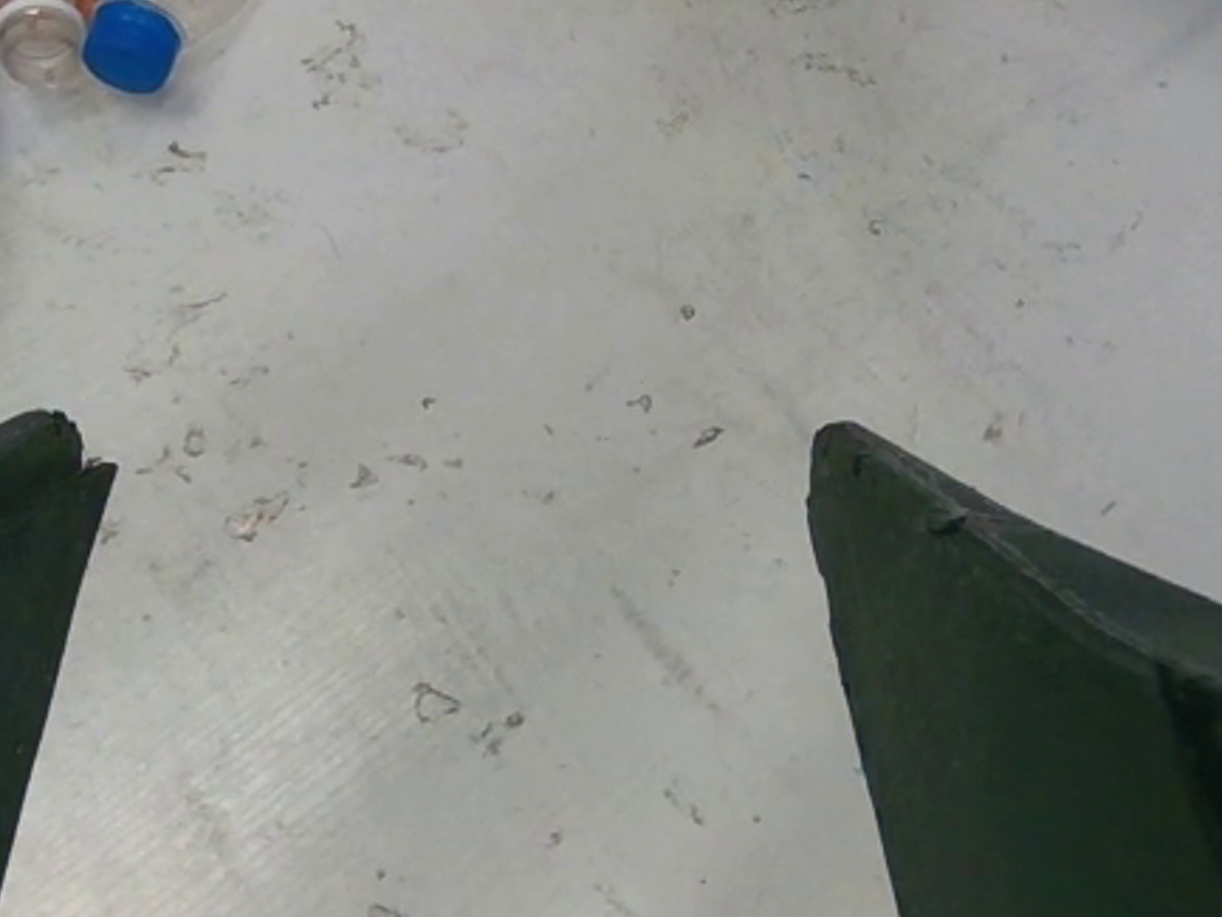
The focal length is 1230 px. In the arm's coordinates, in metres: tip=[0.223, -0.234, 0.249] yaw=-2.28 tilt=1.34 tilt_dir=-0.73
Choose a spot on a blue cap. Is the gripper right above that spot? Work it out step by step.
Blue cap: pixel (136, 40)
Going straight down, the gripper lands at: (426, 711)
Gap right in the picture ≈ -0.103 m
Gap up in the picture ≈ 0.208 m
Picture right, in the arm's axes = (cos(yaw), sin(yaw)) = (cos(-2.28), sin(-2.28)) = (-0.651, -0.759)
Picture up, in the arm's axes = (-sin(yaw), cos(yaw)) = (0.759, -0.651)
Move = gap right · picture right + gap up · picture up = -0.103 · (-0.651, -0.759) + 0.208 · (0.759, -0.651) = (0.225, -0.057) m
New position = tip + move = (0.223, -0.234) + (0.225, -0.057) = (0.448, -0.291) m
Distance to move = √(0.225² + (-0.057)²) = 0.232 m
Lined up (within 0.02 m)? 0.232 ≥ 0.02, so no
